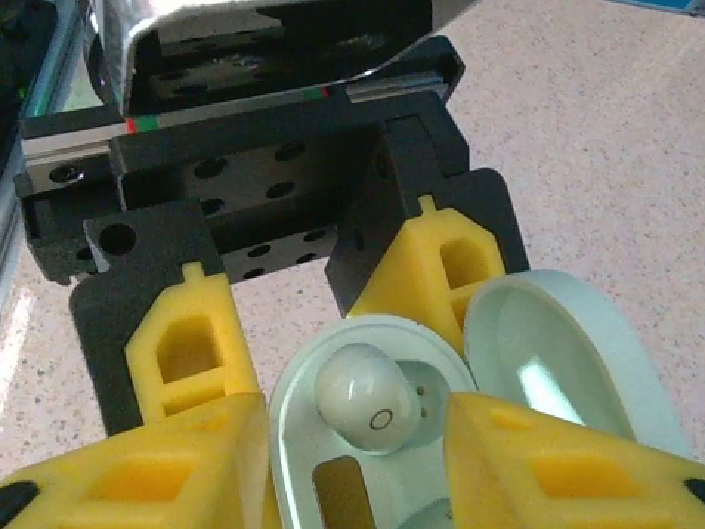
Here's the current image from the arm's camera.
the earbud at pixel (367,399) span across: 19 mm
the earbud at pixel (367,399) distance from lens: 96 mm
